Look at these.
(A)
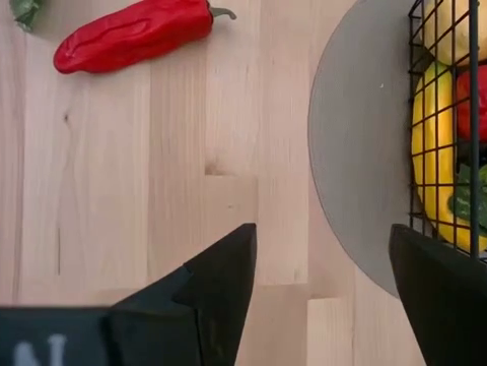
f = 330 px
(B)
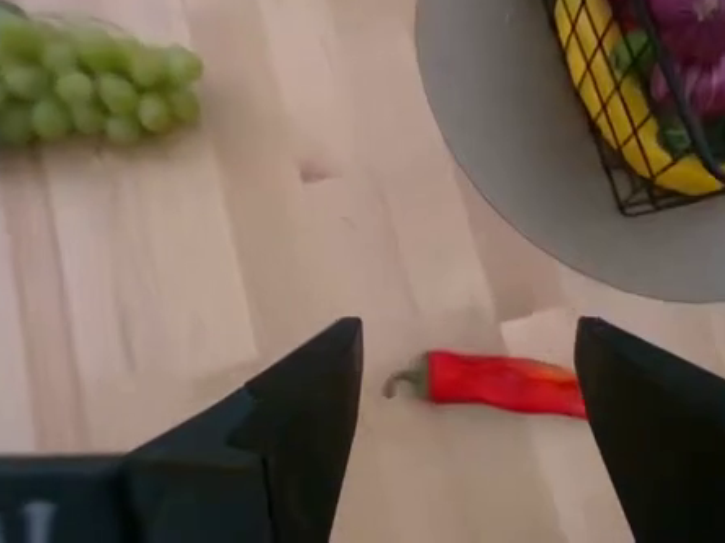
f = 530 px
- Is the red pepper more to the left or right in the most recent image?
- Right.
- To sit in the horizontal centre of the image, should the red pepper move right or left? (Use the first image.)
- Right.
